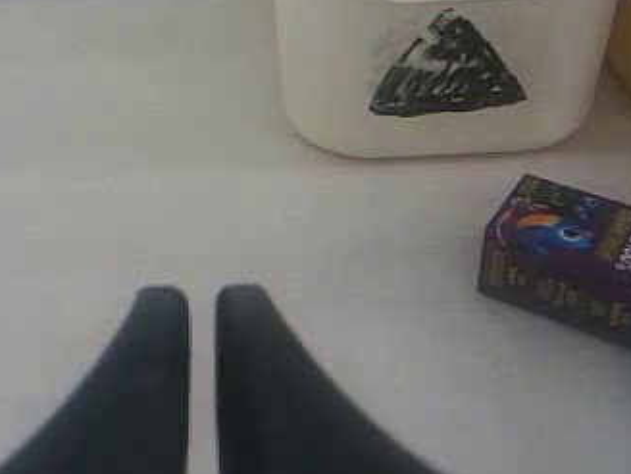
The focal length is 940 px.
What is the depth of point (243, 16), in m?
0.658
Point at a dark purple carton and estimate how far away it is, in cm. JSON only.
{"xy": [622, 272], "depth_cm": 35.5}
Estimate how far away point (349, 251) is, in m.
0.429
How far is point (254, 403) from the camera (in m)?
0.086
